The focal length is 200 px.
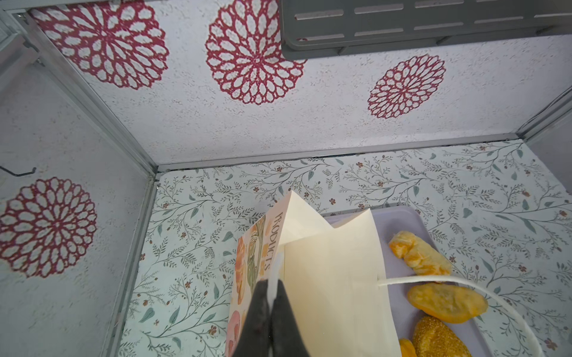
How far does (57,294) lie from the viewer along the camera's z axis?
14.72 inches

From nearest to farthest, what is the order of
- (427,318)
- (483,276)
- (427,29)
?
1. (427,29)
2. (427,318)
3. (483,276)

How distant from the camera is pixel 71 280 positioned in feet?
1.312

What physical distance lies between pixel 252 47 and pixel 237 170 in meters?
0.316

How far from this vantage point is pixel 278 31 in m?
0.378

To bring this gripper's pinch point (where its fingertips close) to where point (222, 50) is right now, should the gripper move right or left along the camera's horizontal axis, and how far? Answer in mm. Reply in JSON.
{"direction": "left", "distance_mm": 91}

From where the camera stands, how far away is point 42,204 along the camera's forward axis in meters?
0.359

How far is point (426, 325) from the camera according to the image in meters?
0.373

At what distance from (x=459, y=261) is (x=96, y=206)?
33.15 inches

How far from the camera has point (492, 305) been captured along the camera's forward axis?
409 millimetres

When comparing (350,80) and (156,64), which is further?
(350,80)

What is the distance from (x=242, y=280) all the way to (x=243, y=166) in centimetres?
41.8

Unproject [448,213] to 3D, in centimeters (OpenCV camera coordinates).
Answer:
(45.6, 8.6, 50.7)

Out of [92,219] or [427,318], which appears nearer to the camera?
[427,318]

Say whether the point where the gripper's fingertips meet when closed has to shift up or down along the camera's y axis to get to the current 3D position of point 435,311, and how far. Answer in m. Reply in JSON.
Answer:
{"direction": "down", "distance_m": 0.185}

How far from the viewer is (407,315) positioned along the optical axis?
1.327ft

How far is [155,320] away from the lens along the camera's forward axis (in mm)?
432

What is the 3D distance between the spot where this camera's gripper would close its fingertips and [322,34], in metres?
0.321

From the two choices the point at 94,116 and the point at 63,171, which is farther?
the point at 94,116

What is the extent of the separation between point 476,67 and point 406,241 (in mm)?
416

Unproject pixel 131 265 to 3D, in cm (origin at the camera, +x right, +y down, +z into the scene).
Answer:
(-35.9, 21.7, 52.6)

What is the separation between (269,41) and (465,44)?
0.416m

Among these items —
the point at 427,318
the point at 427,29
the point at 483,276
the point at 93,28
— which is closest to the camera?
the point at 427,29

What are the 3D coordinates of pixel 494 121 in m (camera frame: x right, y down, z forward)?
(0.682, -0.159, 0.607)

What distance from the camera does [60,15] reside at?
1.096ft

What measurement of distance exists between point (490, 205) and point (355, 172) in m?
0.331

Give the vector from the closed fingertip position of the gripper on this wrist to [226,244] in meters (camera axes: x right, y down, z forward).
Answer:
(-0.107, 0.108, 0.410)
